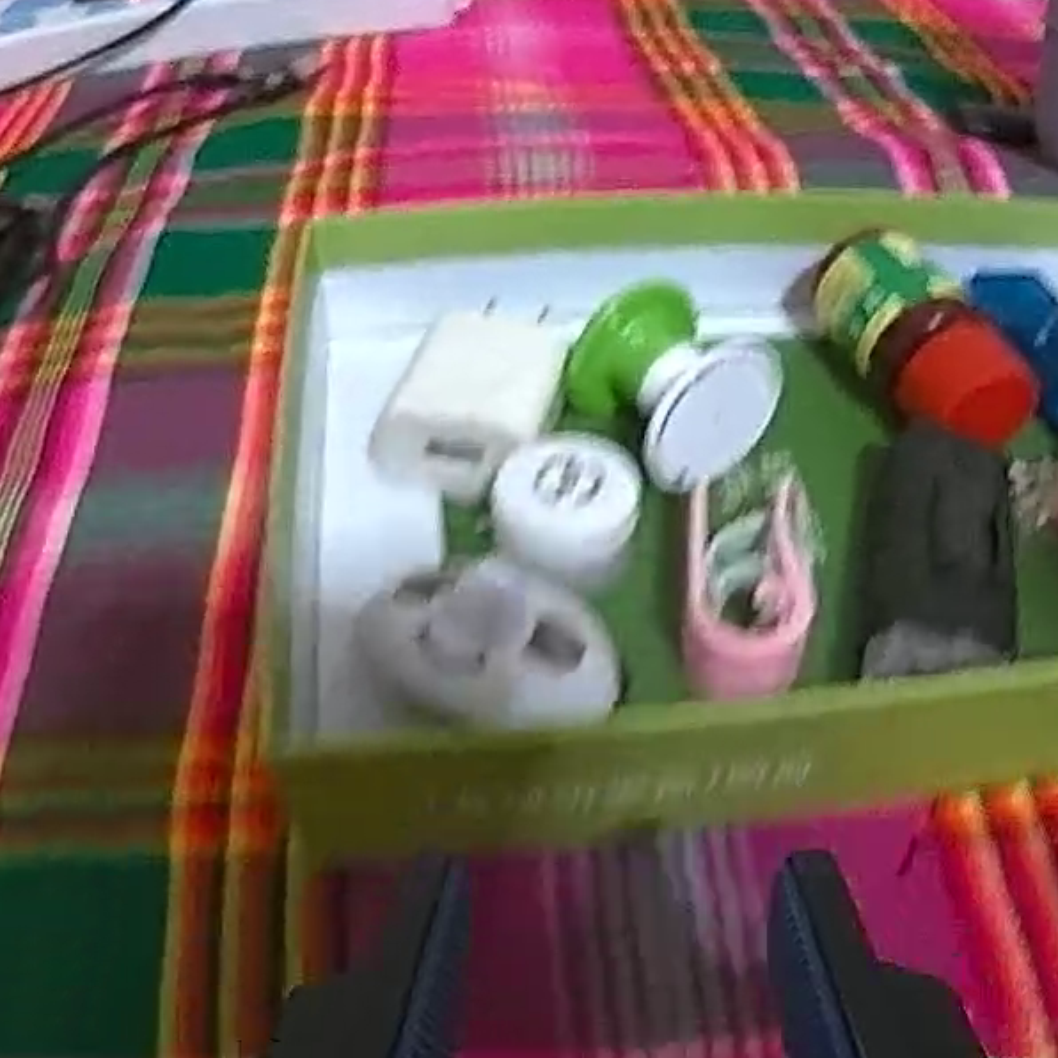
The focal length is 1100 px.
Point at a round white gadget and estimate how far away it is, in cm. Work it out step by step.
Pixel: (567, 496)
Edges: (496, 474), (635, 532)
Span in pixels = sqrt((635 - 496)^2 + (532 - 474)^2) = 151 px
True span ≈ 2.8 cm
Distance from the camera = focal length * true span / span in pixels = 1100 * 2.8 / 151 = 20.4 cm
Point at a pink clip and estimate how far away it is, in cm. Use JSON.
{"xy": [734, 664], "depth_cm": 18.0}
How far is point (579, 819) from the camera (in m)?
0.17
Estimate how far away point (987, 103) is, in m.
0.38
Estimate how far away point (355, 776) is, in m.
0.15
